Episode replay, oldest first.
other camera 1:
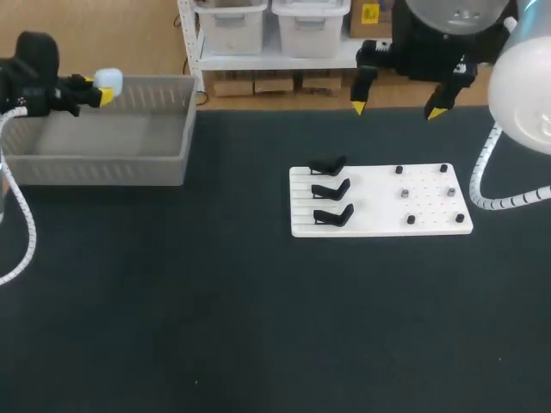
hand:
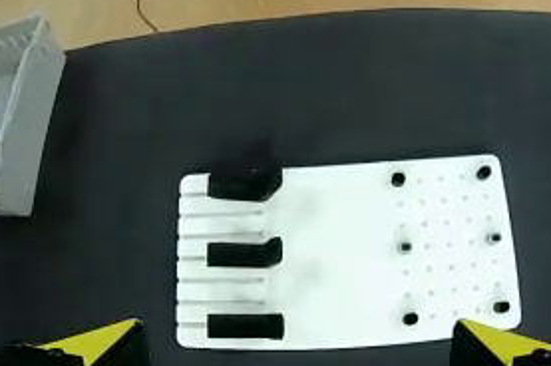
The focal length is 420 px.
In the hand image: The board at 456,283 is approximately 158 millimetres in width.
